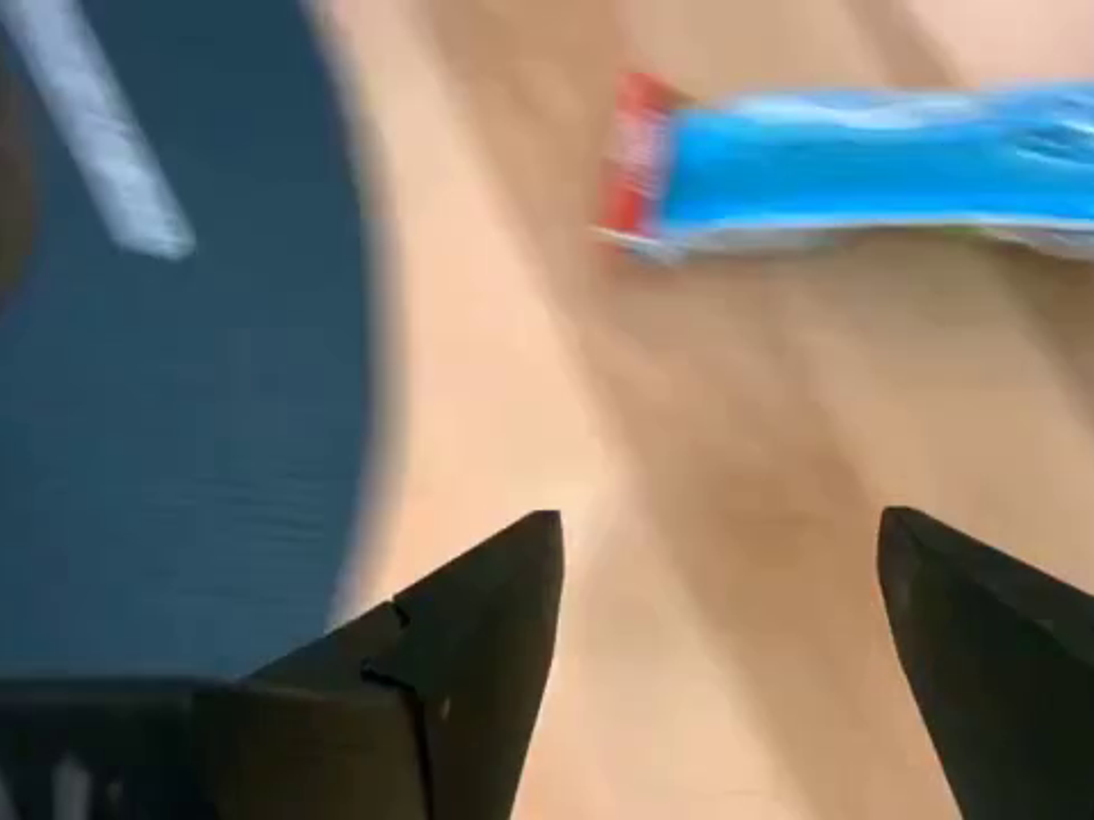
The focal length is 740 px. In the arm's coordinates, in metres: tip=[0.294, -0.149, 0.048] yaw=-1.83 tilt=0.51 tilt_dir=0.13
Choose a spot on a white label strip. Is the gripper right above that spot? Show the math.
White label strip: pixel (133, 169)
Going straight down, the gripper lands at: (755, 532)
Gap right in the image: about -0.167 m
Gap up in the image: about 0.098 m
Image right, in the arm's axes = (cos(yaw), sin(yaw)) = (cos(-1.83), sin(-1.83)) = (-0.256, -0.967)
Image up, in the arm's axes = (-sin(yaw), cos(yaw)) = (0.967, -0.256)
Move = gap right * image right + gap up * image up = -0.167 * (-0.256, -0.967) + 0.098 * (0.967, -0.256) = (0.138, 0.136) m
Goal = tip + move = (0.294, -0.149) + (0.138, 0.136) = (0.432, -0.013) m
Length of the move = sqrt(0.138^2 + 0.136^2) = 0.194 m
Lined up (within 0.02 m)? 0.194 >= 0.02, so no
